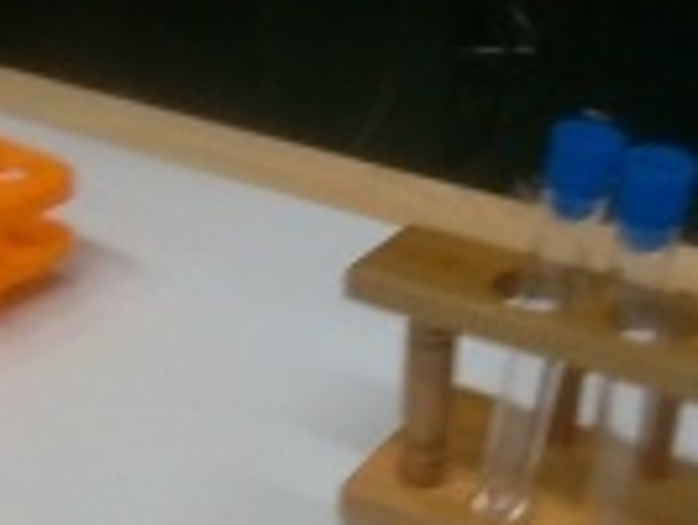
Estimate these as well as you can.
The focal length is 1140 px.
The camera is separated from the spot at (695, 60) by 1774 mm.
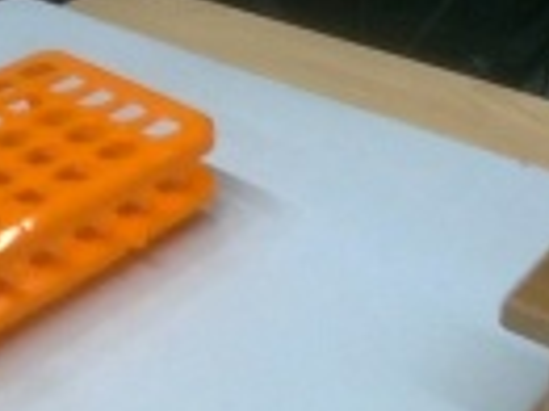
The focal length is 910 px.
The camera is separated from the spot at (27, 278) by 350 mm.
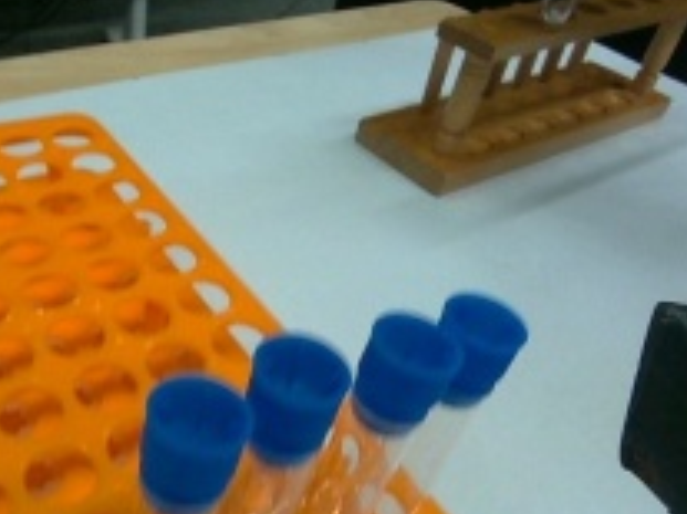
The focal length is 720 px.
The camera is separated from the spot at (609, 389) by 318 mm.
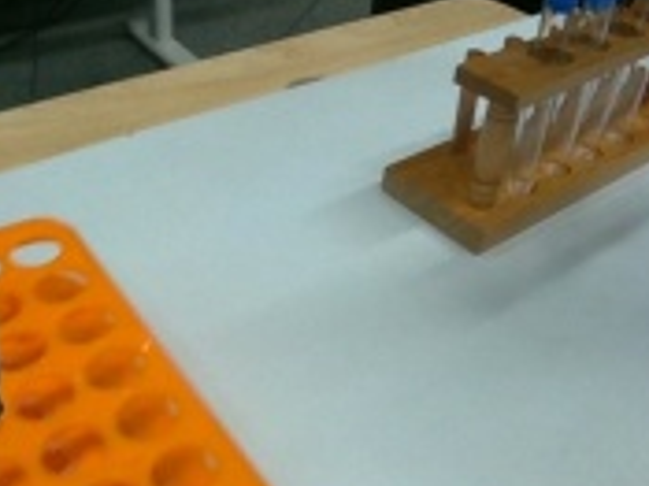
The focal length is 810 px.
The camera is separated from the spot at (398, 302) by 357 mm.
